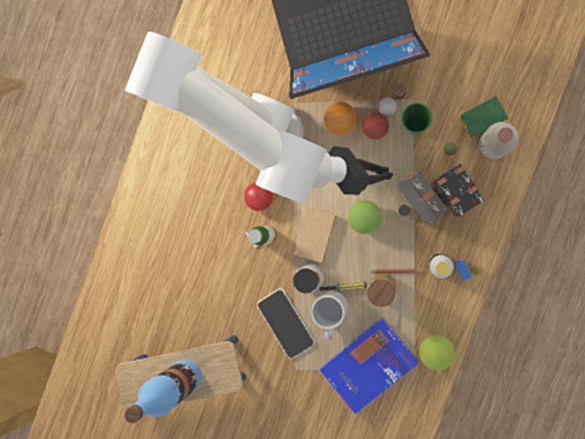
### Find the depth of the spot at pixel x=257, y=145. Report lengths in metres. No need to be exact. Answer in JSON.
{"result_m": 1.1}

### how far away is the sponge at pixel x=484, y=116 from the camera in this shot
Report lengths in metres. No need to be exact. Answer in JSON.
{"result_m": 1.5}

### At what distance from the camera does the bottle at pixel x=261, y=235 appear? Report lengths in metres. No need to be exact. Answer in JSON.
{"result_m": 1.5}

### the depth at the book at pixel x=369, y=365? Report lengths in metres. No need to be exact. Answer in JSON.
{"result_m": 1.5}

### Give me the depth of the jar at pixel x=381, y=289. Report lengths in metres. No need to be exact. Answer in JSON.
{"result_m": 1.4}

